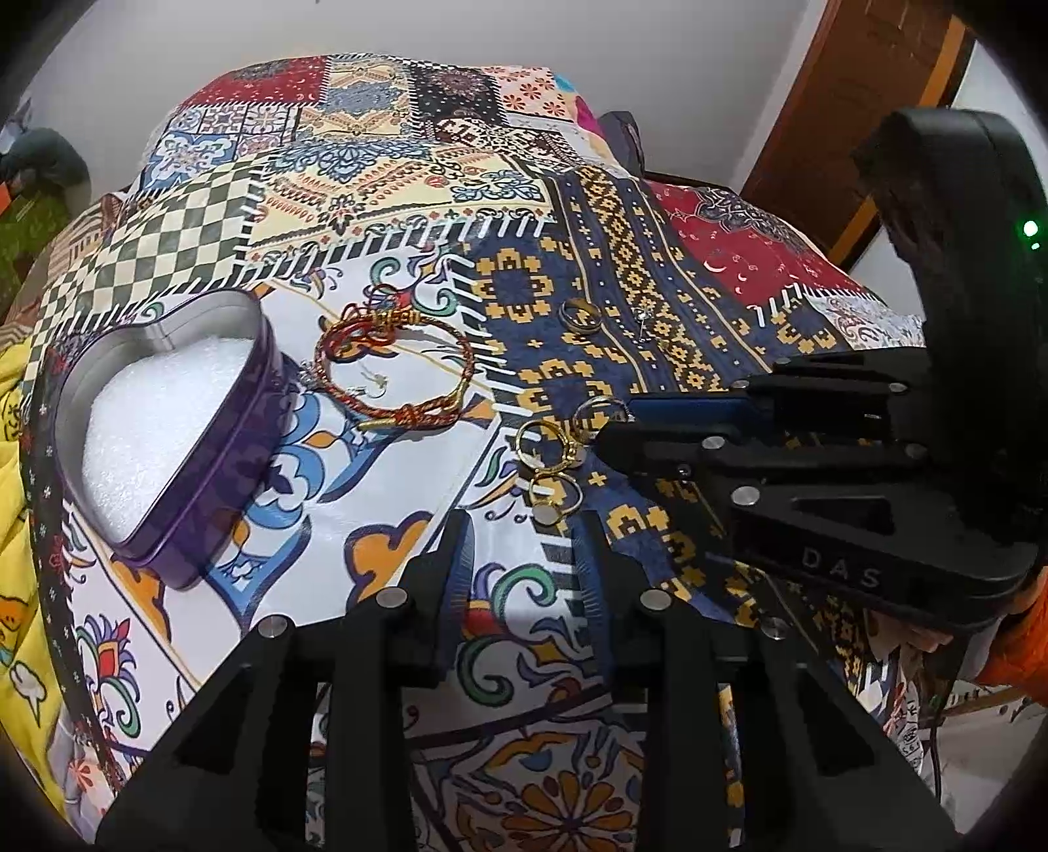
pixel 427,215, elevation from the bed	2 centimetres
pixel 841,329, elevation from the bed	6 centimetres
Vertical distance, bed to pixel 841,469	7 centimetres
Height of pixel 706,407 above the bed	3 centimetres
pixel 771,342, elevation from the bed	3 centimetres
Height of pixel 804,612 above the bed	2 centimetres
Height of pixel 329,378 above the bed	0 centimetres
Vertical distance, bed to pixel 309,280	0 centimetres
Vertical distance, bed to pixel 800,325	4 centimetres
